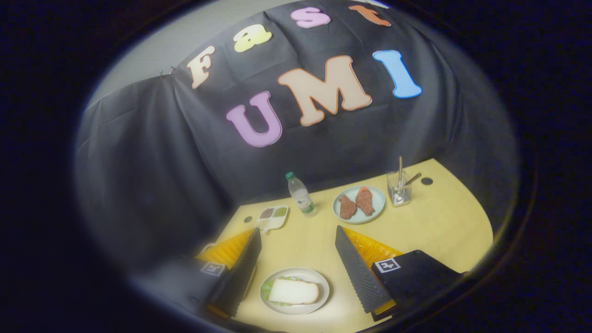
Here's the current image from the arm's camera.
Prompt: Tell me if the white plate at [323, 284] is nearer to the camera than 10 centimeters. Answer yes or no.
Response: No.

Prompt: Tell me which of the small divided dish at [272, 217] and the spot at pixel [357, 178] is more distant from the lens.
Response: The spot at pixel [357, 178].

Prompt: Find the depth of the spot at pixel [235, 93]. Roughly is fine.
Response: 66 centimeters.

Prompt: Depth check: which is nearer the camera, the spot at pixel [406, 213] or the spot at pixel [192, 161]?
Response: The spot at pixel [406, 213].

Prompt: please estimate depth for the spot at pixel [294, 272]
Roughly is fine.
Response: 35 centimeters.

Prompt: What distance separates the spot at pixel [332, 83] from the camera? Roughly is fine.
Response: 56 centimeters.

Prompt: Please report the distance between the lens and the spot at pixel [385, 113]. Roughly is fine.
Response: 58 centimeters.

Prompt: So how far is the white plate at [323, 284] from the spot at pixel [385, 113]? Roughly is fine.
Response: 79 centimeters.

